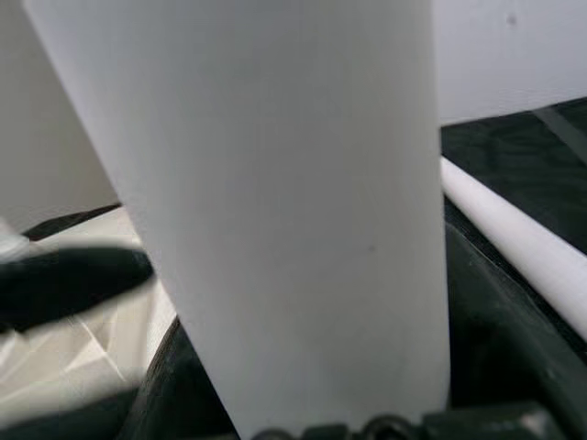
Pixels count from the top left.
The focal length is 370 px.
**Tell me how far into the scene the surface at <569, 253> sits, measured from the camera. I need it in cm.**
The surface at <569, 253> sits about 23.9 cm away.

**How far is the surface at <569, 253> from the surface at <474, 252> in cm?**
My estimate is 22.3 cm.

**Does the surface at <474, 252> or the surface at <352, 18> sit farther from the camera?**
It would be the surface at <474, 252>.

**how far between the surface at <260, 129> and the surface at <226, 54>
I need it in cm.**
~0.9 cm

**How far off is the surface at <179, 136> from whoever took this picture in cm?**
Depth: 4.7 cm.

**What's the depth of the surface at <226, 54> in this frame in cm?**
About 4.3 cm from the camera.

